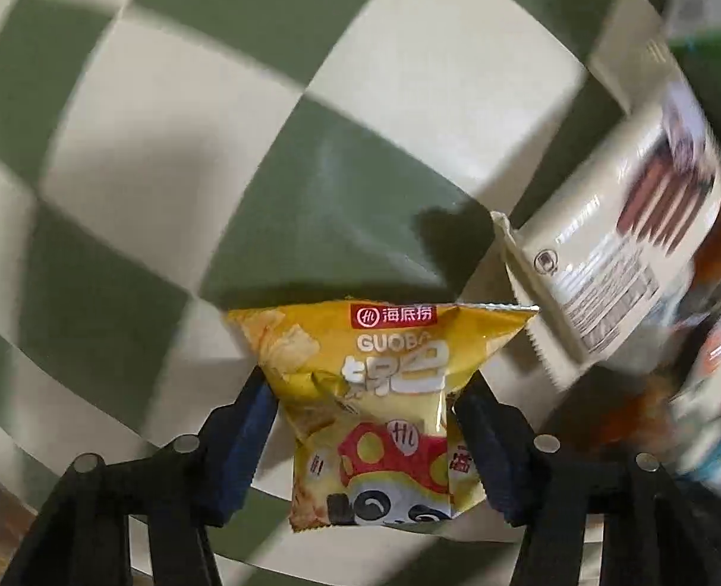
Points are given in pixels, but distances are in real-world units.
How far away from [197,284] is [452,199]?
2.91 inches

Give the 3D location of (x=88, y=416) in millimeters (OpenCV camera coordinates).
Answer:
(-101, 48, 103)

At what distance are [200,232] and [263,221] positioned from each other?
0.018 metres

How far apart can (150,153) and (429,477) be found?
0.111 m

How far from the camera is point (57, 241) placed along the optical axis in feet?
0.274

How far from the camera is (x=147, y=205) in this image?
0.279ft

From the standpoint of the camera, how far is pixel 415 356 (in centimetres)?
8.9

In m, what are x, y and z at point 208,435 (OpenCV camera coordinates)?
(-0.035, 0.033, 0.074)

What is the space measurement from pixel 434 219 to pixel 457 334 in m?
0.032

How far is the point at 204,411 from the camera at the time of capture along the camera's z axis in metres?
0.107

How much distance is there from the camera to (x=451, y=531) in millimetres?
148

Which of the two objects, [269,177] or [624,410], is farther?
[624,410]

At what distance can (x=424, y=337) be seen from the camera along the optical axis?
8.9 cm

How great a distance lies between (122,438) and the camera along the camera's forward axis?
10.7 centimetres

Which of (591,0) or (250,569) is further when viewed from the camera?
(250,569)

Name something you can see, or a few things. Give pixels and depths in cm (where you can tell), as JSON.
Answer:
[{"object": "cream box", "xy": [622, 240]}, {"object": "yellow packet", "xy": [372, 394], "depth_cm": 9.0}, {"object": "green-and-cream checked cloth", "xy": [171, 122], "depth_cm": 7.9}]

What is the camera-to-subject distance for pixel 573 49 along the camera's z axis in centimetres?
8.4
